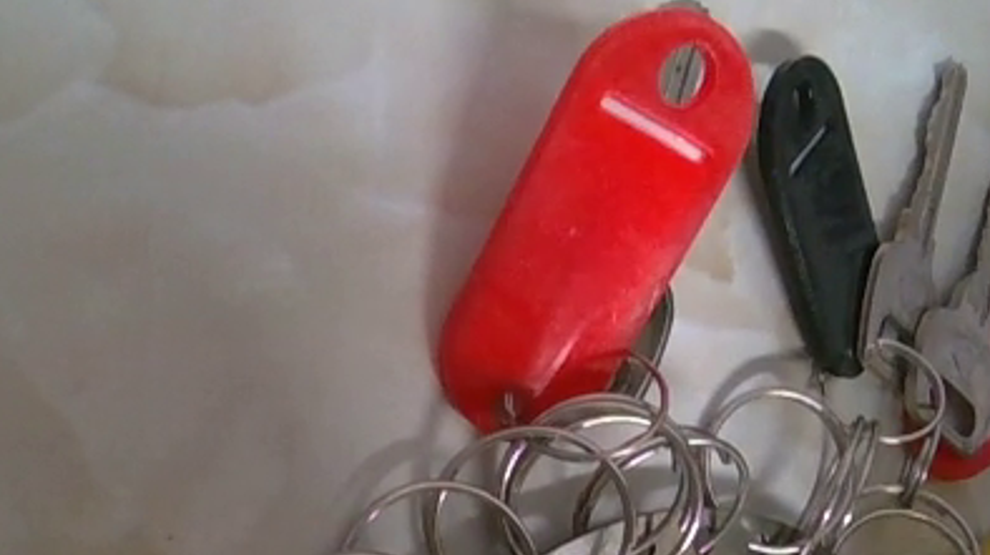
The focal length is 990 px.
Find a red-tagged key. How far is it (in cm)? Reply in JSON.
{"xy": [626, 169], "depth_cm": 10.3}
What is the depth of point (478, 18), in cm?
10.8
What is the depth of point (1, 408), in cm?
8.6
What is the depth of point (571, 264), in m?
0.105
